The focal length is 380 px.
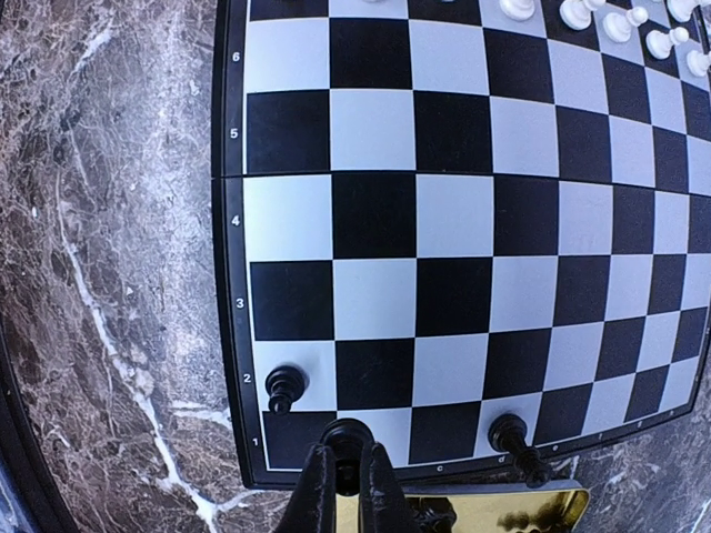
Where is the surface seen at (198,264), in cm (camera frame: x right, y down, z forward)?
(-6.3, -0.1, 15.5)

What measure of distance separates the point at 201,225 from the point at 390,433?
0.393ft

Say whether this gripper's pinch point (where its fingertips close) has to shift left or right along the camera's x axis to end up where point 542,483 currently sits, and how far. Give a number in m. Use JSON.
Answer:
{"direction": "right", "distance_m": 0.075}

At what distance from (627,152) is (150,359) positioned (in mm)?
245

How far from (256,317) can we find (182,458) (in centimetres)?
9.9

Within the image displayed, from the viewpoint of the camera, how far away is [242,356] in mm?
145

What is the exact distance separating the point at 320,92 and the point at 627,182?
0.14 m

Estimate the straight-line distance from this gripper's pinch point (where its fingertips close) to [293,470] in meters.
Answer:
0.08

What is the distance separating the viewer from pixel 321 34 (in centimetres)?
12.8

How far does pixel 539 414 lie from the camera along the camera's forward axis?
15.5cm

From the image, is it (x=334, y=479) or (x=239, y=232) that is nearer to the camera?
(x=334, y=479)

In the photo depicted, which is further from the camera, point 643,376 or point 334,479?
point 643,376

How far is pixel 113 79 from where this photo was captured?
14.0 centimetres

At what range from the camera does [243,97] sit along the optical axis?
0.13 meters

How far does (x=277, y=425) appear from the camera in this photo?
5.92 inches

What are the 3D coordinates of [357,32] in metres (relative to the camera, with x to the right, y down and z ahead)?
(0.005, -0.091, 0.128)

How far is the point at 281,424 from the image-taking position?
15.0cm

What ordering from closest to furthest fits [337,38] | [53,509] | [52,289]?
[337,38] < [52,289] < [53,509]

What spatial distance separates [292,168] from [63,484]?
0.798 feet

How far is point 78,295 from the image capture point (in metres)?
0.15

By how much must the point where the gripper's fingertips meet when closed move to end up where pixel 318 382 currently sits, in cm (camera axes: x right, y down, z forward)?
(-1.1, -0.6, 5.4)

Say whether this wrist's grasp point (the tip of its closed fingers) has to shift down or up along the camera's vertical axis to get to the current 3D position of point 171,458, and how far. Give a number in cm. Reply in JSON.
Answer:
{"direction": "down", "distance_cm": 4.9}

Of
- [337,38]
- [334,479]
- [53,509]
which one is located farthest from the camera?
[53,509]

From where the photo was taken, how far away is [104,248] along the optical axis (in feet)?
0.50

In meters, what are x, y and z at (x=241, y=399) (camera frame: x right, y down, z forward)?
(-0.043, 0.055, 0.148)

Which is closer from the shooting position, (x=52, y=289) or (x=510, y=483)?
(x=52, y=289)

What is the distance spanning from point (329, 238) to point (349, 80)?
6.0cm
